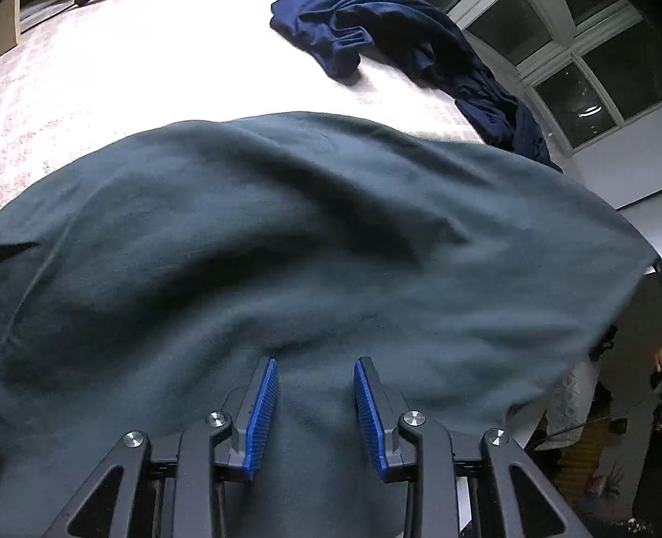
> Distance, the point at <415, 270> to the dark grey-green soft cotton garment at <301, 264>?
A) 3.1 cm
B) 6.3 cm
B) 6.3 cm
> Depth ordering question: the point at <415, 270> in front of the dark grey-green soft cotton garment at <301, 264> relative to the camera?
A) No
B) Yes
A) No
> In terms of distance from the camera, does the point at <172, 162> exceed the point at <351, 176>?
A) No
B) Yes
A) No
